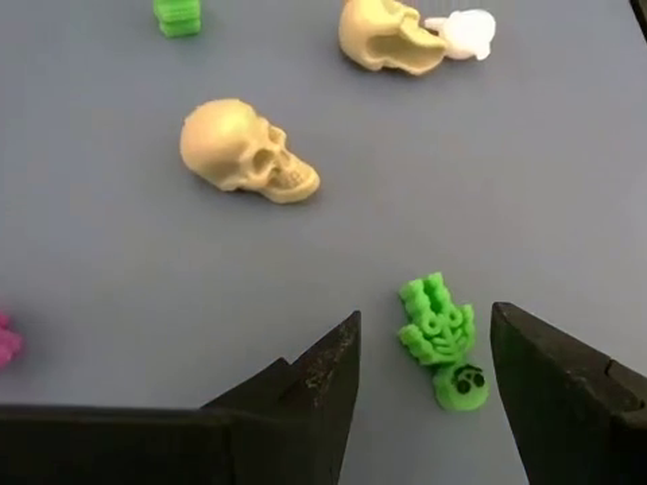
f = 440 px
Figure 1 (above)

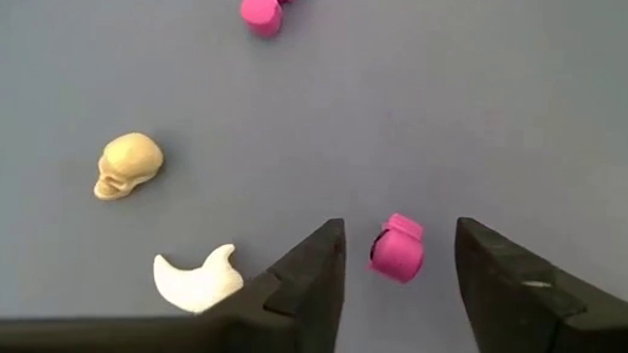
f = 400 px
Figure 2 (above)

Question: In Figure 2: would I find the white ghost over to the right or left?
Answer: left

